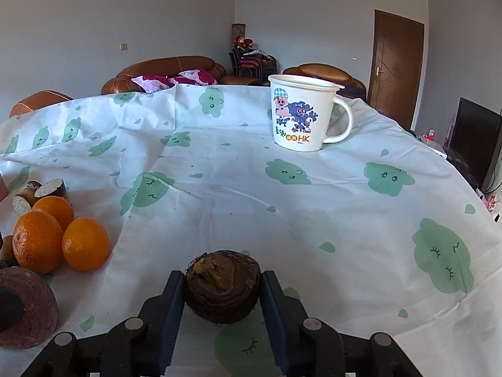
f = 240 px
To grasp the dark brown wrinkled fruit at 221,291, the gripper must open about 3.4 centimeters.
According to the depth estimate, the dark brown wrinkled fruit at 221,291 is 10.3 centimeters from the camera.
